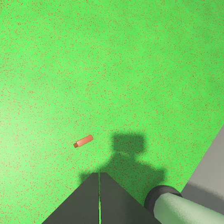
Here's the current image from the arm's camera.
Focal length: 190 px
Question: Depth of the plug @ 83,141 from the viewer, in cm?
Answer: 36.2 centimeters.

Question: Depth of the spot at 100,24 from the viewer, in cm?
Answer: 42.7 centimeters.

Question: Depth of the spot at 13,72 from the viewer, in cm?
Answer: 34.3 centimeters.

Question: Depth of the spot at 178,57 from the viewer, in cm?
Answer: 49.3 centimeters.

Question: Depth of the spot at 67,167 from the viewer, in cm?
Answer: 34.8 centimeters.

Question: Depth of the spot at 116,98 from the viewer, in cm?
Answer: 41.0 centimeters.

